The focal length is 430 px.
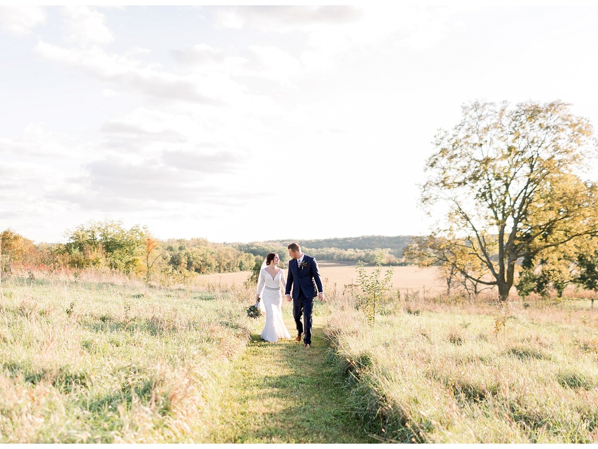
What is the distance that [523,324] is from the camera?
14912 millimetres

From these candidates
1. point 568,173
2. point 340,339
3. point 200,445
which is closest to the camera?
point 200,445

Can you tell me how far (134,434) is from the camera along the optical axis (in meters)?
4.00

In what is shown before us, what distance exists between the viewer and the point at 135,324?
9.14 metres

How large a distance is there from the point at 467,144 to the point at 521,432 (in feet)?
64.8

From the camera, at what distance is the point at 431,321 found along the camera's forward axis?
13234 mm

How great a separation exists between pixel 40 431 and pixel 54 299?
8.07 m

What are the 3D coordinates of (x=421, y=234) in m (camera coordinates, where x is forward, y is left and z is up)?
(23.83, -6.72, -0.56)

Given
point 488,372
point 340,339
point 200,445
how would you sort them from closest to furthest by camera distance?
1. point 200,445
2. point 488,372
3. point 340,339

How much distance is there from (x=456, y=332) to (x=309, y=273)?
13.6 ft

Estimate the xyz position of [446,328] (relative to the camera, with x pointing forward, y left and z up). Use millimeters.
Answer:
(11700, -3981, -2800)

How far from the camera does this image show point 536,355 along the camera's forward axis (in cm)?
906

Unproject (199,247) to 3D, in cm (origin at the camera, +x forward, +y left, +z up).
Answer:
(5545, 1298, -300)

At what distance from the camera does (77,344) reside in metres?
6.50

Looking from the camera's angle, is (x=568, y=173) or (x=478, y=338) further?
(x=568, y=173)

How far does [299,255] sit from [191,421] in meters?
5.41

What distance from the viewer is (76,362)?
5.64 meters

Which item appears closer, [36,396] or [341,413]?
[36,396]

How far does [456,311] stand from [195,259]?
1503 inches

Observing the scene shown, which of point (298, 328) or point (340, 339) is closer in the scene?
point (340, 339)

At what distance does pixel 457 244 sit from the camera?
23.0 meters

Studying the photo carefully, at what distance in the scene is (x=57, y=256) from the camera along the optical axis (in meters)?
28.0

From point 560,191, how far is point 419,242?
705 cm
